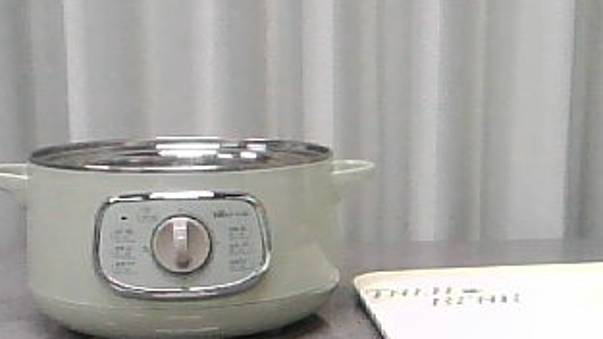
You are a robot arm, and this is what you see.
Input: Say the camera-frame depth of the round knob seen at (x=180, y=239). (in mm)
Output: 638 mm.
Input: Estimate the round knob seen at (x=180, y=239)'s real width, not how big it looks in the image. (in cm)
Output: 3.8 cm.
